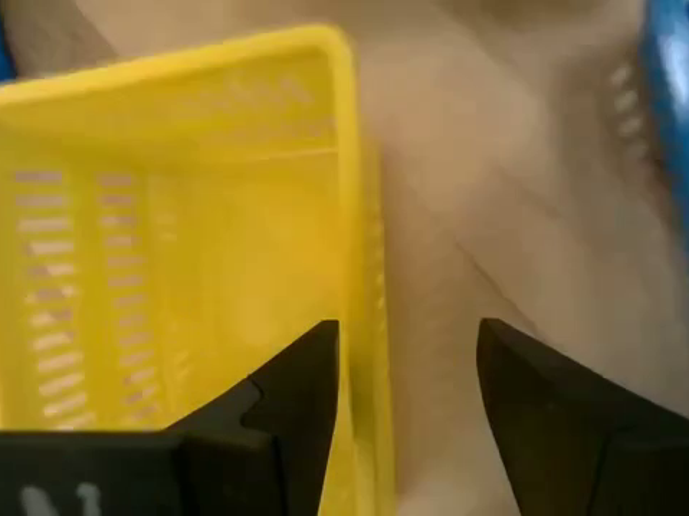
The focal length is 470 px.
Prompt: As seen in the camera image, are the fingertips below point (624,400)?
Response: no

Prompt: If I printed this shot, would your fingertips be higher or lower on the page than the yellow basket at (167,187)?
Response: lower

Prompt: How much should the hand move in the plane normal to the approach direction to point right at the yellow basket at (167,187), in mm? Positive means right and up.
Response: -84, +21

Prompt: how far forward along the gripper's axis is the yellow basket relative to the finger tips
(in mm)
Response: 73

